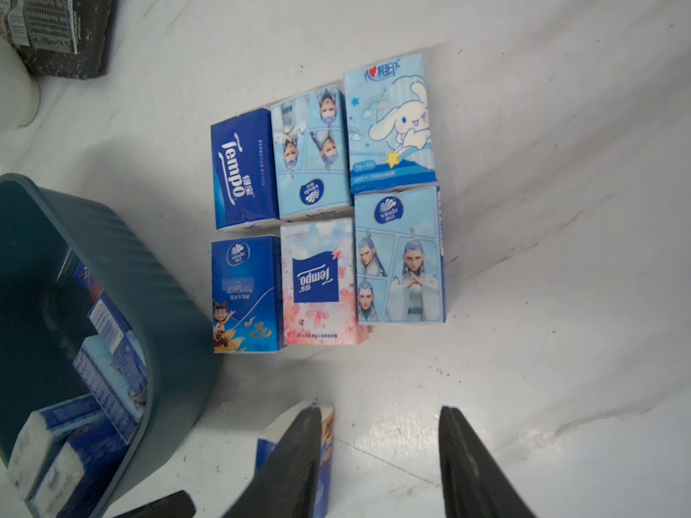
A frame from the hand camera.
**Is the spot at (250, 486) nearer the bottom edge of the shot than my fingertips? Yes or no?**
Yes.

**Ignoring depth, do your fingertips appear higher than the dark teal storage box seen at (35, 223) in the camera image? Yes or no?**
No.

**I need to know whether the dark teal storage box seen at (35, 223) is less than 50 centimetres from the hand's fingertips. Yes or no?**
Yes.

